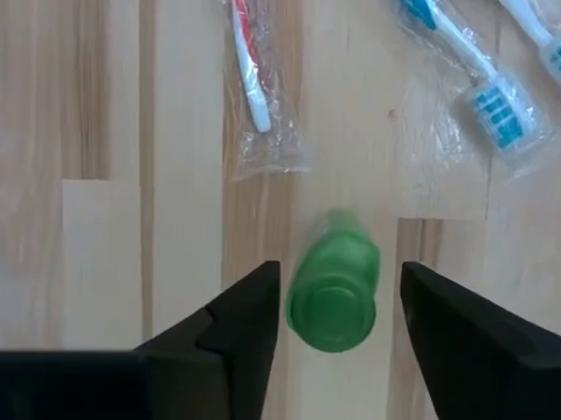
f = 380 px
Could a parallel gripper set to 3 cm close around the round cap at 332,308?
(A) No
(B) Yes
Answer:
(B) Yes
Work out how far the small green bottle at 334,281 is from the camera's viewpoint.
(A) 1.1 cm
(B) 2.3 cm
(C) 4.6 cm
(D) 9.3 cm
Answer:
(D) 9.3 cm
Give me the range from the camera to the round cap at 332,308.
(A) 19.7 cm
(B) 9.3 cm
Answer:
(B) 9.3 cm
